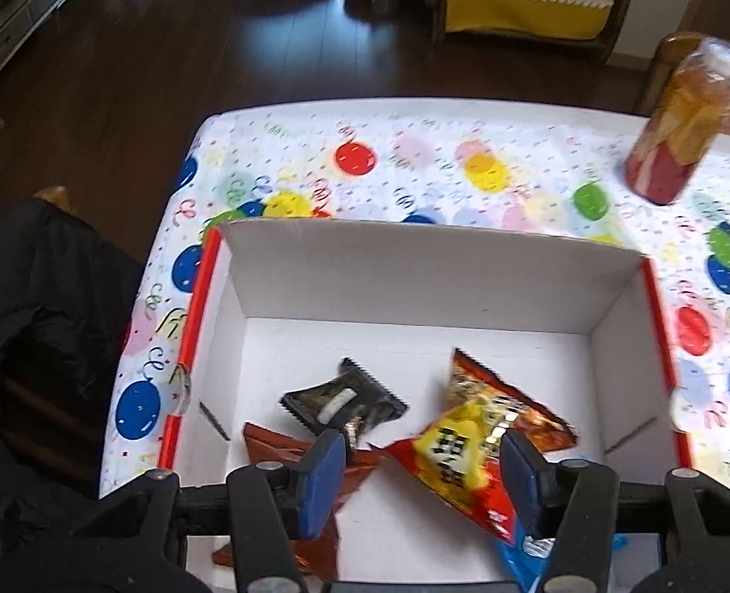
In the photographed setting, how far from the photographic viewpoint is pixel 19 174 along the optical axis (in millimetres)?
1515

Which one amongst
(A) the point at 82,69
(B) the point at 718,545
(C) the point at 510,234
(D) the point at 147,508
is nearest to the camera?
(B) the point at 718,545

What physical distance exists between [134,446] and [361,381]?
17.2 centimetres

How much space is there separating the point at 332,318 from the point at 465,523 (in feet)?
0.571

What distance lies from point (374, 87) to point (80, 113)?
116.9 cm

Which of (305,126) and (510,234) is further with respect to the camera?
(305,126)

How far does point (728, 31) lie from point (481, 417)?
8.438 feet

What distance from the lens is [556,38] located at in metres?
1.747

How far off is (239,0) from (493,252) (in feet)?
8.152

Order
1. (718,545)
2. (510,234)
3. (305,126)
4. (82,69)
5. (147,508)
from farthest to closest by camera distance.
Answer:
(82,69)
(305,126)
(510,234)
(147,508)
(718,545)

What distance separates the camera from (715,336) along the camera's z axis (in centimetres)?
37.7

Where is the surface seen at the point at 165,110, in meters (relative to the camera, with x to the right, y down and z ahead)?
(-0.740, -0.679, 1.667)

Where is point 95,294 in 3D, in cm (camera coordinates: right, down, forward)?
(-28.9, -0.5, 48.6)

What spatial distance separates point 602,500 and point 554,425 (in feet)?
0.703

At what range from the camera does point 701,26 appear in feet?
5.483

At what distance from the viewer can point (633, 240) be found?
16.96 inches

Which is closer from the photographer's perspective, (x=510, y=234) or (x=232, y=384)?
(x=510, y=234)

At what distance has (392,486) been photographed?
1.032ft

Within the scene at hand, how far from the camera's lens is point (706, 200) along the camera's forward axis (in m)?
0.470

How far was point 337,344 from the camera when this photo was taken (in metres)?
0.370

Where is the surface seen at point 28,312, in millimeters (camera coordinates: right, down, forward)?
(-319, 10, 400)

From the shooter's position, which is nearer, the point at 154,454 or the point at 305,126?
the point at 154,454

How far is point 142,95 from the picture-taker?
5.660 feet
